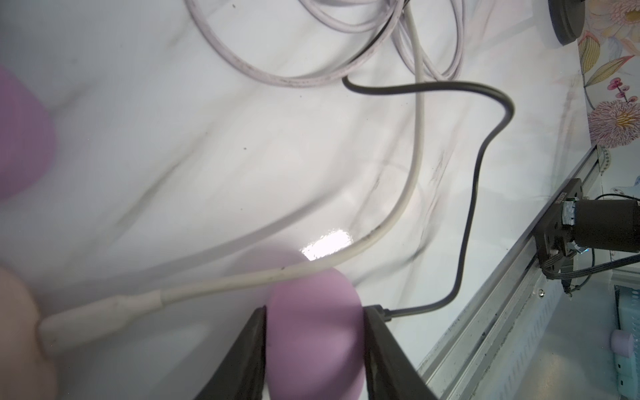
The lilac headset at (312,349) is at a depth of 3.0 in.
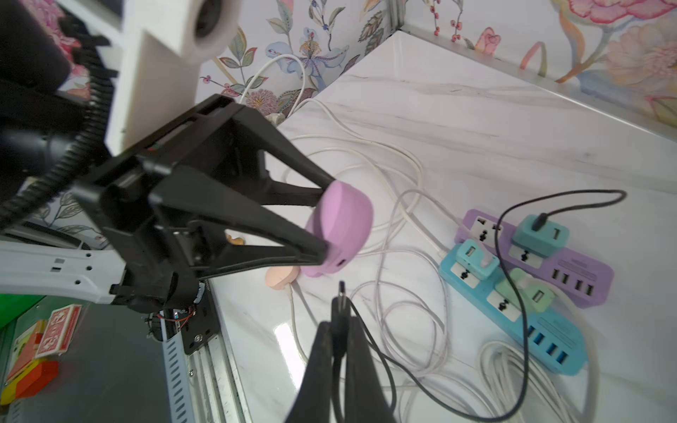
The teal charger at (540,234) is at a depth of 10.5 in.
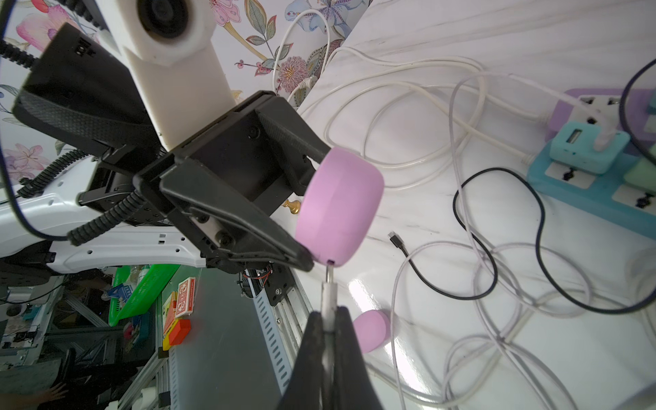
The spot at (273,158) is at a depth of 6.2 in.
